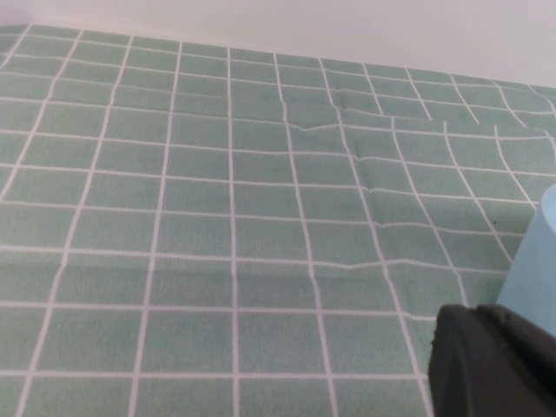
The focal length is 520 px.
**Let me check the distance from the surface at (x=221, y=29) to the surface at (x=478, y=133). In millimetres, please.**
296

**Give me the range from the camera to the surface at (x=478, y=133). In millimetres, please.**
520

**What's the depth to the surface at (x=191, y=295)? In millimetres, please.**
316

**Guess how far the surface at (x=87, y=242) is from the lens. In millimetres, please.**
337

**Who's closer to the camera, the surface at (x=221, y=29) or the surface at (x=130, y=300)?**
surface at (x=130, y=300)

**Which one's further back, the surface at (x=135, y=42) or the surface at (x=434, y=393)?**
surface at (x=135, y=42)

